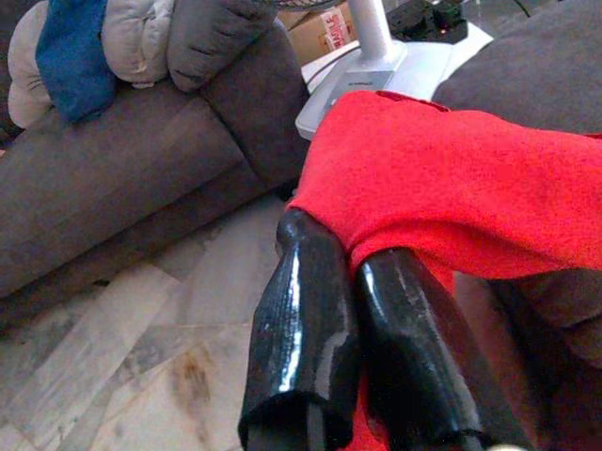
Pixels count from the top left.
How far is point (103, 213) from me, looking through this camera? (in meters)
0.940
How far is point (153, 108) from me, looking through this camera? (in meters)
0.871
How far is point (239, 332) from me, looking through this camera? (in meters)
0.936
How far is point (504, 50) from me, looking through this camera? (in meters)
0.284
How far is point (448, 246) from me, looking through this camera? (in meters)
0.080
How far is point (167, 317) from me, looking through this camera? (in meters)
1.056
